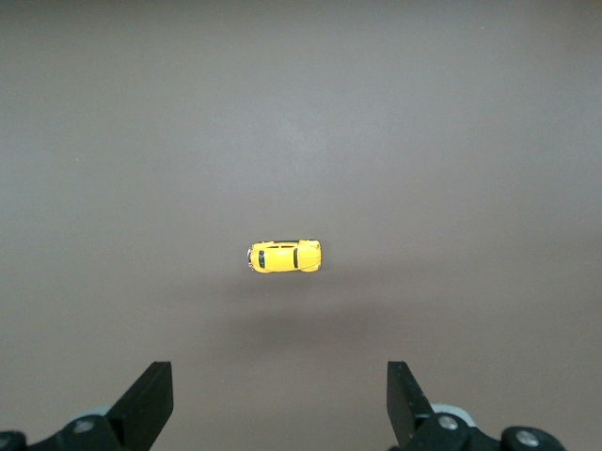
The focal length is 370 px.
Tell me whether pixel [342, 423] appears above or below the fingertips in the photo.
below
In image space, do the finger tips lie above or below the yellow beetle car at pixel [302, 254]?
below
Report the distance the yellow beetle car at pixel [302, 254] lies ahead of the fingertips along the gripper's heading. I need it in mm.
367mm
